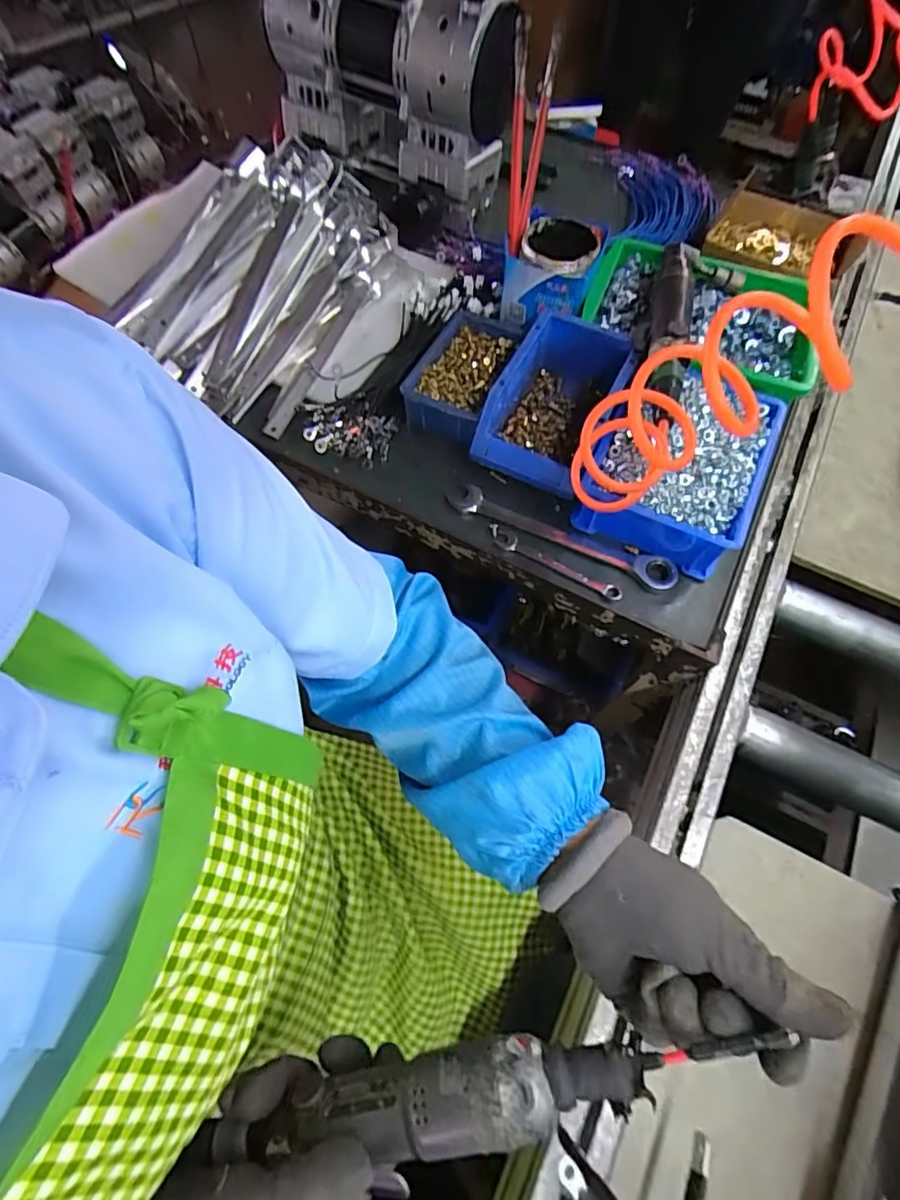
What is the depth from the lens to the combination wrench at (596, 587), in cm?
53.0
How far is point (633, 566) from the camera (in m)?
0.537
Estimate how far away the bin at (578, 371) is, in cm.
57.7
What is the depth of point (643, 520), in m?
0.503
